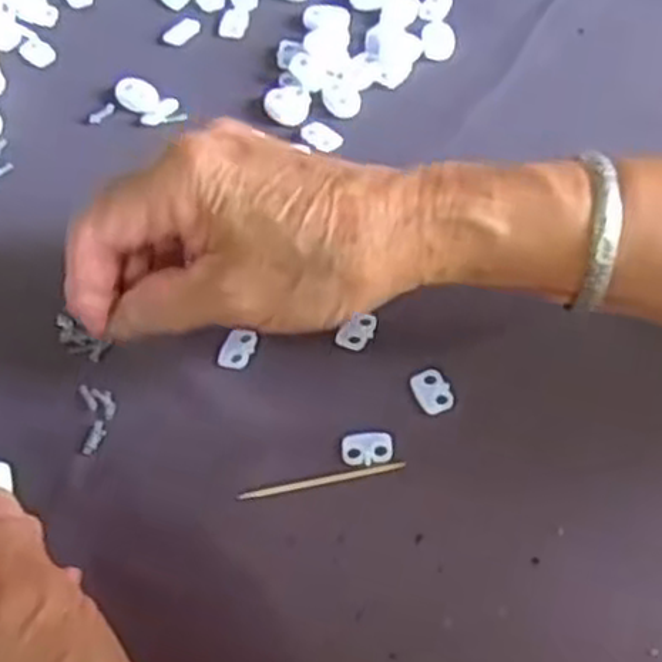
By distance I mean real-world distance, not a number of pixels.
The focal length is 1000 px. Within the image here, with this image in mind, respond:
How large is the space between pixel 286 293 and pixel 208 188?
42mm

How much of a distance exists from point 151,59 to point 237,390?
0.678 feet

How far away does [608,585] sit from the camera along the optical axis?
13.05 inches

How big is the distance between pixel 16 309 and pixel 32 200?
0.204 ft

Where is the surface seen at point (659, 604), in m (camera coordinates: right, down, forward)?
(0.111, 0.092, 0.326)

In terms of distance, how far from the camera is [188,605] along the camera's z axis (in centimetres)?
34.2

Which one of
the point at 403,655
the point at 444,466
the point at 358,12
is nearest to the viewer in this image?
the point at 403,655

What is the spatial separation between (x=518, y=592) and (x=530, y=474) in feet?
0.15

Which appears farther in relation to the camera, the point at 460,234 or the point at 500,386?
the point at 500,386

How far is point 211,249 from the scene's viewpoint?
0.34 metres

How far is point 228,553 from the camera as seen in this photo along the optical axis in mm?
355

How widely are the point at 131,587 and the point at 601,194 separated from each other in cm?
20.7

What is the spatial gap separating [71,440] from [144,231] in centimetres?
9.4

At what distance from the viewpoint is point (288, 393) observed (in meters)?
0.39

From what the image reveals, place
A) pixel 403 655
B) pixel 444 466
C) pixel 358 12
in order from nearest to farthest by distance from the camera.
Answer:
pixel 403 655
pixel 444 466
pixel 358 12

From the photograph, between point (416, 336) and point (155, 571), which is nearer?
point (155, 571)

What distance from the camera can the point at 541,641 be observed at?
323 mm

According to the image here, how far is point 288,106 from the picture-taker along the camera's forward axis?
1.587 feet

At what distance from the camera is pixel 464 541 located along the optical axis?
0.34 m

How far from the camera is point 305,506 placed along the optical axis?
0.36m

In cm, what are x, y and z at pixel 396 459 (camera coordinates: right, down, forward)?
(2.4, 4.8, 36.8)

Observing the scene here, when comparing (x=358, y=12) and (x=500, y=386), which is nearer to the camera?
(x=500, y=386)

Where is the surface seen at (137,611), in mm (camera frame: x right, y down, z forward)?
(-67, 98, 342)
